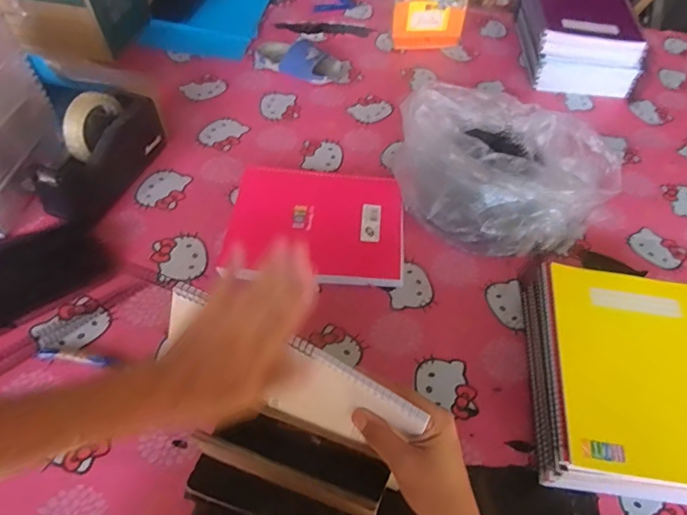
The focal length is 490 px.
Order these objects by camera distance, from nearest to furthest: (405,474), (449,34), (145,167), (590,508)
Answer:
1. (405,474)
2. (590,508)
3. (145,167)
4. (449,34)

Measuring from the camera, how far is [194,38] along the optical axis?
3.601 feet

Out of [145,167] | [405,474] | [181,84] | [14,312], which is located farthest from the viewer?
[181,84]

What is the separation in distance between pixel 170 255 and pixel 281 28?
66.6cm

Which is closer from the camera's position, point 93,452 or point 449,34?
point 93,452

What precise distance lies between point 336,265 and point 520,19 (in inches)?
33.40

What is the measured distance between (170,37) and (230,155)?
440mm

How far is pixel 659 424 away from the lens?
0.491 meters

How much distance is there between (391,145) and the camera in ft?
2.826

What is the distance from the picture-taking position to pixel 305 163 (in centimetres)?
84.2

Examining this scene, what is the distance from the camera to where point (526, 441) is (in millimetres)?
553

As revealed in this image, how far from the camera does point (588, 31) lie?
93.4cm

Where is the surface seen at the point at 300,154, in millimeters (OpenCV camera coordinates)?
(-73, -180, 858)

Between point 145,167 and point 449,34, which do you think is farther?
point 449,34

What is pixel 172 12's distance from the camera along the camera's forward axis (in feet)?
3.950

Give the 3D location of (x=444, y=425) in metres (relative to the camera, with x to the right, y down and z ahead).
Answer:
(0.081, 0.134, 0.383)

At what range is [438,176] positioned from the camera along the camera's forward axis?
68.6cm

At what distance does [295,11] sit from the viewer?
1174 mm

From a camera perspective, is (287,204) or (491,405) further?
(287,204)

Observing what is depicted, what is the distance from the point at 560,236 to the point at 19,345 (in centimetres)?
73.8

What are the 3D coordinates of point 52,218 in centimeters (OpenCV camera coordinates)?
(-41.8, -5.7, 74.6)

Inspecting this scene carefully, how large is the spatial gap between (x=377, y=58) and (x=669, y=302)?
2.520ft

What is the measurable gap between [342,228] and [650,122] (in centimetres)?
71.4
